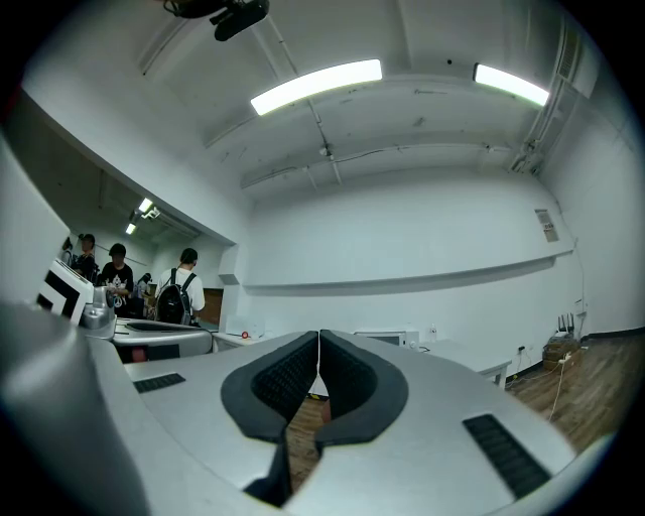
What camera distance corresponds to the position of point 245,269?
229.1 cm

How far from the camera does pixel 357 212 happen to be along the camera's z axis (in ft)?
6.50

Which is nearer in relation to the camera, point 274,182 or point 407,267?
point 407,267

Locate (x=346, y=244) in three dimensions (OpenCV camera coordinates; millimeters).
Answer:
(315, -133, 1874)

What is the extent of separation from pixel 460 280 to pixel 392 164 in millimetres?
1818

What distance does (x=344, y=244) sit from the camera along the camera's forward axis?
6.175 feet

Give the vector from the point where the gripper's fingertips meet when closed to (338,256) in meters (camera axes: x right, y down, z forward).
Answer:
(0.218, -0.036, 1.748)

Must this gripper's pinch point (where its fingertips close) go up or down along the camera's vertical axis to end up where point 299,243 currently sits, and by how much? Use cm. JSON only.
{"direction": "up", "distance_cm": 21.7}

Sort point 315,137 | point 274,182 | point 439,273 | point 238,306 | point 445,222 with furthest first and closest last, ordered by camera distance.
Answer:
point 274,182 > point 238,306 > point 315,137 > point 445,222 > point 439,273

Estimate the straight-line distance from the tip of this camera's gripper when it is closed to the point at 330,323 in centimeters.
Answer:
182.5

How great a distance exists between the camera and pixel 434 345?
1171mm

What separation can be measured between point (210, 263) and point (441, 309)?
385.2 centimetres

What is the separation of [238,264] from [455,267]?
113.43 inches

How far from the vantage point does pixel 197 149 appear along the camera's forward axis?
1.57 m

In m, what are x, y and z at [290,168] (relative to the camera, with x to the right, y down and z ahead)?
(-0.452, -1.298, 2.091)

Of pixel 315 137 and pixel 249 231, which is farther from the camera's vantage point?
pixel 249 231

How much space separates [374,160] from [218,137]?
2.24m

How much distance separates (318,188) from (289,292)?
5.516 feet

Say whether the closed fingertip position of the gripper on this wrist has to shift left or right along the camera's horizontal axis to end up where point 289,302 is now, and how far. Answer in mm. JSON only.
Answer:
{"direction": "left", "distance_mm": 420}

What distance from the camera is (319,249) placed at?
1970 mm

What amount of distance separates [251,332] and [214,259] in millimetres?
1830

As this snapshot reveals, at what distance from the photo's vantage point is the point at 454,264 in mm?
1364

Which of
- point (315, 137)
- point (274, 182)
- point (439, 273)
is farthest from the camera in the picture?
point (274, 182)

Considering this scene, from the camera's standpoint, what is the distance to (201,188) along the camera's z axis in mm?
1719

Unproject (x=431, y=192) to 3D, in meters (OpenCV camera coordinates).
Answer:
(1.505, -0.843, 1.717)

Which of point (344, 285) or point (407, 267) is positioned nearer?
point (407, 267)

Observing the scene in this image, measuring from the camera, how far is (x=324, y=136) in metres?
1.54
